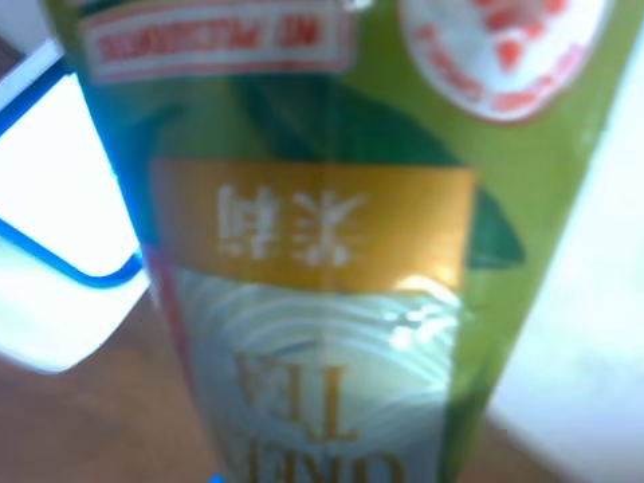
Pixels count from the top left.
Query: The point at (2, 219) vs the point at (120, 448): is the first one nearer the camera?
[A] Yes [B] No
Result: A
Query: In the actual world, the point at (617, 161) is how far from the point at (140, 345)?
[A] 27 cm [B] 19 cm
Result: A
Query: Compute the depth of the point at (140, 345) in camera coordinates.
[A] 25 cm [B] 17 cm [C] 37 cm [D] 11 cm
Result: A
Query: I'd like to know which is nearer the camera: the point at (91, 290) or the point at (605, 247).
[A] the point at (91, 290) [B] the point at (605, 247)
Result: A
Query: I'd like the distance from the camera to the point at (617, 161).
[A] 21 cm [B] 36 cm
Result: A
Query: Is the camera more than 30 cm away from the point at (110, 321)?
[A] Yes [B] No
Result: B
